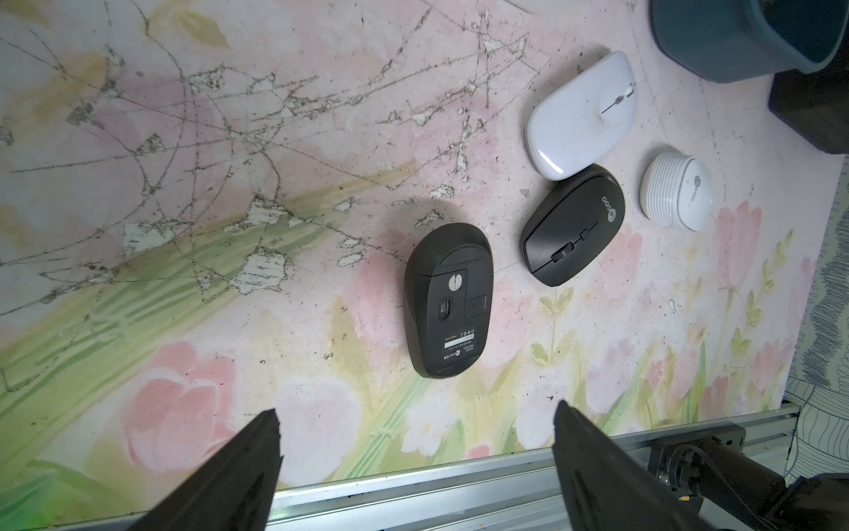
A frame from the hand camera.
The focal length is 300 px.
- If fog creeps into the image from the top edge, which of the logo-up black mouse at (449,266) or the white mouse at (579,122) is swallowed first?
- the white mouse
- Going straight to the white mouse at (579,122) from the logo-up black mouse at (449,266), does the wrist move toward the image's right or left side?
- right
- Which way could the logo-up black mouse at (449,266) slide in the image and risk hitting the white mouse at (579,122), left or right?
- right
